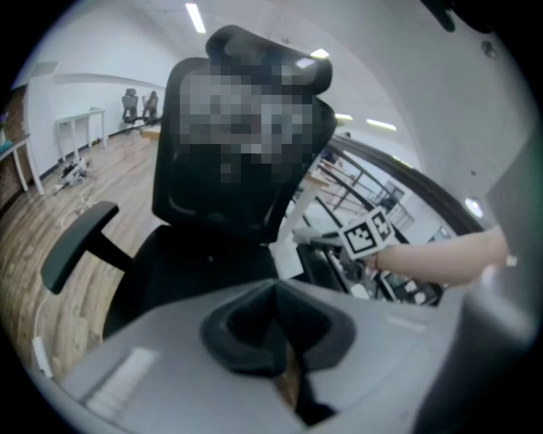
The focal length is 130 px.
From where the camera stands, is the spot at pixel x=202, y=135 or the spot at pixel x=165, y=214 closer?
spot at pixel x=202, y=135
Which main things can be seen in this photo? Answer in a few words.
Office chair, person's arm, black-and-white marker, tables, gripper
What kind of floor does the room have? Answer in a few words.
Wood-look plank floor
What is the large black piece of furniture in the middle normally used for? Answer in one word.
Sitting
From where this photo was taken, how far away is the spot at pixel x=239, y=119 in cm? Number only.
28.8
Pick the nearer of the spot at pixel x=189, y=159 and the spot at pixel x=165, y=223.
spot at pixel x=189, y=159
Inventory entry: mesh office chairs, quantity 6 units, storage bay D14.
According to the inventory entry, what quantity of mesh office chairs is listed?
6 units
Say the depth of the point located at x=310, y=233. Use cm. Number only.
36.1
